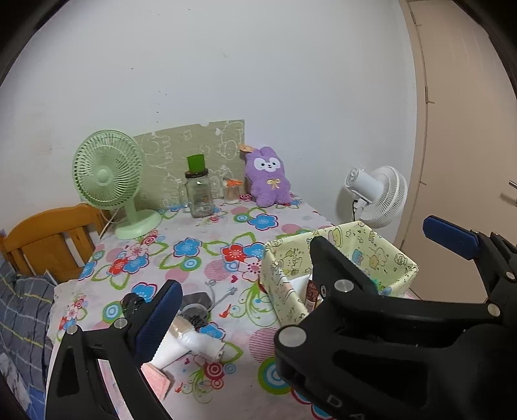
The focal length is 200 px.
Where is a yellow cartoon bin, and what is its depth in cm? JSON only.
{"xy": [390, 268], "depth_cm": 27.1}
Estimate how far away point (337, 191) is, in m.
0.90
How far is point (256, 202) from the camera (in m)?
0.65
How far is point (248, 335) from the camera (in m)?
0.26
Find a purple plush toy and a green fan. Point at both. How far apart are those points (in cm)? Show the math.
Purple plush toy: at (264, 166), depth ≈ 63.6 cm
Green fan: at (106, 168), depth ≈ 35.8 cm
Difference across the image ≈ 38.7 cm
Depth difference = 63.6 − 35.8 = 27.8 cm
Straight-line distance = √(difference across the image² + depth difference²) = √(38.7² + 27.8²) = 47.7 cm
